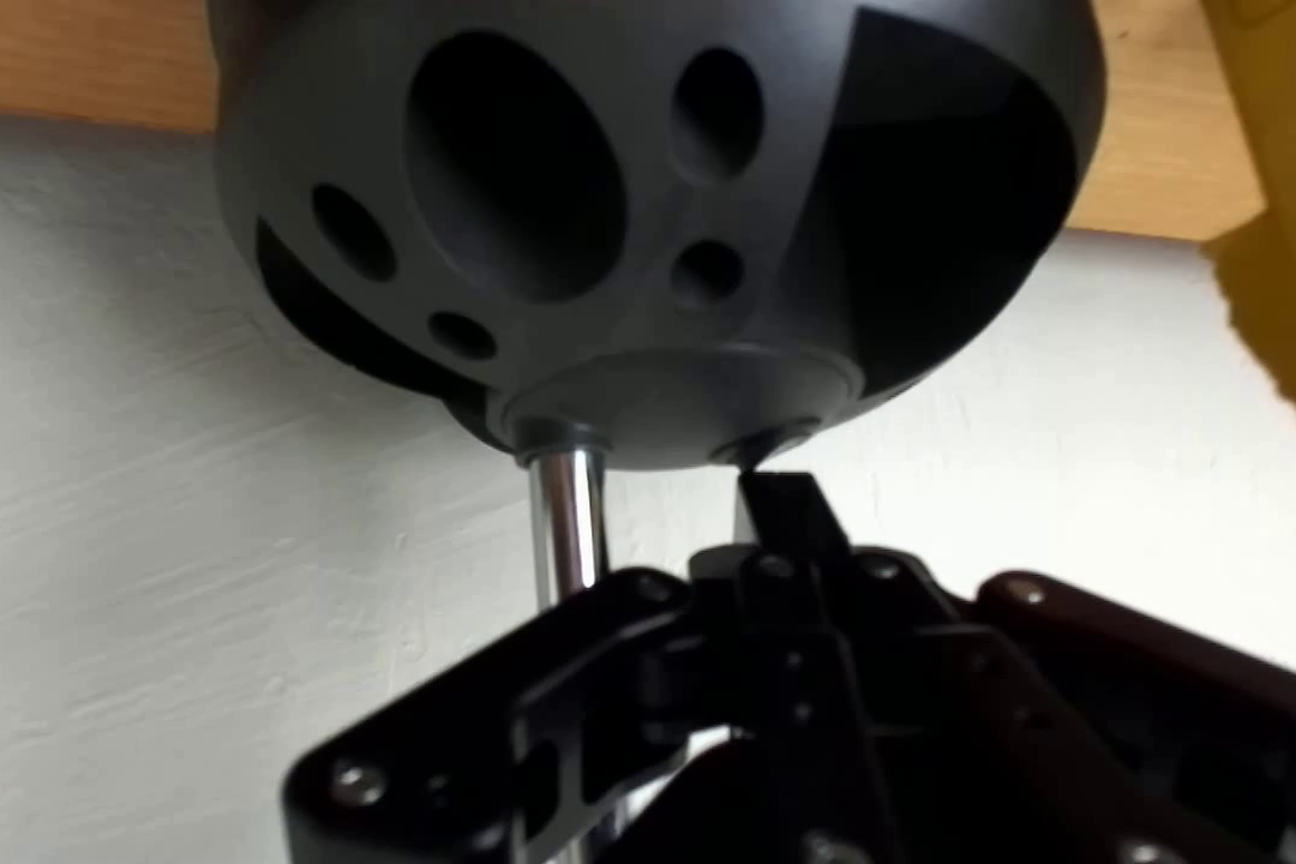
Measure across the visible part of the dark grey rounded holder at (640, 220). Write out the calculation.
Physical span ≈ 15.1 cm
Edge pixels: (233, 234), (1055, 234)
Span in the image = 1055 - 233 = 822 px
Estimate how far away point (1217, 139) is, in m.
0.237
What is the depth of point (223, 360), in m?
0.234
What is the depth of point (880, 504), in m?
0.275
